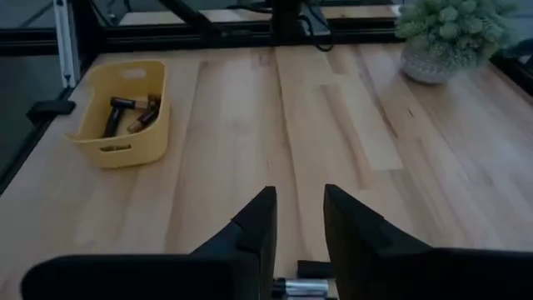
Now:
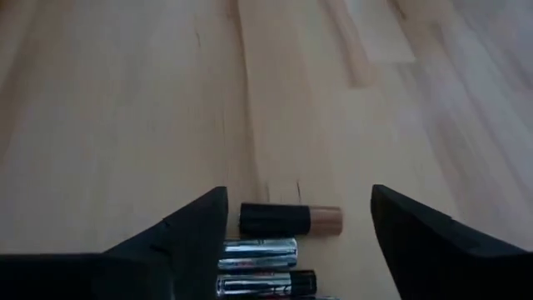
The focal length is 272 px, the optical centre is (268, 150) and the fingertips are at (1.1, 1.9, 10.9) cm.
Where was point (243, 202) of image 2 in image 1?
[298, 259]
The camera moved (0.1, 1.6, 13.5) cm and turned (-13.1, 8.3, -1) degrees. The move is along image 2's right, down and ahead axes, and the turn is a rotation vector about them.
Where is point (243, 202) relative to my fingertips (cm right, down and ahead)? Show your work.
Same point in image 1: (298, 259)
Lens distortion: small
Corrected for the turn = (298, 259) rotated by (13.1, -8.3, 1) degrees = (256, 192)
Disparity in x = 256 − 243 = 13 px
Pixels from centre = 256 − 268 = -12 px
Depth = (focal length × move right − pixels from centre × move ahead) / disparity = (272 × 0.1 − (-12) × 13.5) / 13 = (27.2 − (-162)) / 13 = 189.2 / 13 = 14.6 cm
Right of the camera = (x − centre x) × depth / focal length = (243 − 268) × 14.6 / 272 = -1.3 cm
Down from the camera = (y − centre y) × depth / focal length = (202 − 150) × 14.6 / 272 = 2.8 cm
Offset = (right, down, depth) − fingertips = (-1.3, 2.8, 14.6) − (1.1, 1.9, 10.9) = (-2.4, 0.9, 3.7) cm
Between the fingers? no
